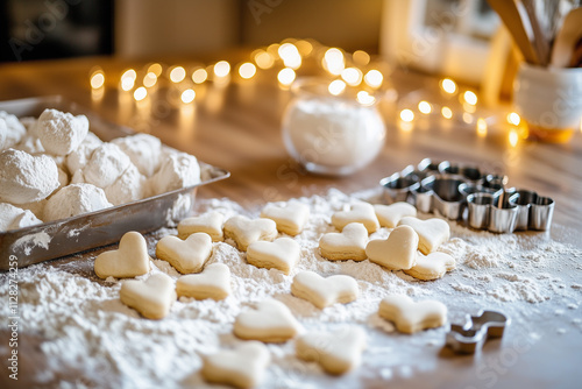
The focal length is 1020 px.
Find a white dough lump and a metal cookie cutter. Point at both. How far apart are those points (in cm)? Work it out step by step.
White dough lump: pixel (75, 202), depth ≈ 83.5 cm
Metal cookie cutter: pixel (476, 331), depth ≈ 76.2 cm
Offset across the image ≈ 33.1 cm
Depth offset = 83.5 - 76.2 = 7.3 cm
Total distance = sqrt(offset across the image^2 + depth offset^2) = sqrt(33.1^2 + 7.3^2) = 33.9 cm
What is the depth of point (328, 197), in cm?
102.4
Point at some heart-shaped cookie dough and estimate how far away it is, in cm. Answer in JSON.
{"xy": [267, 323], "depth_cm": 75.0}
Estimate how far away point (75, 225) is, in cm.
82.9
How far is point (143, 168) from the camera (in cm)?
93.4
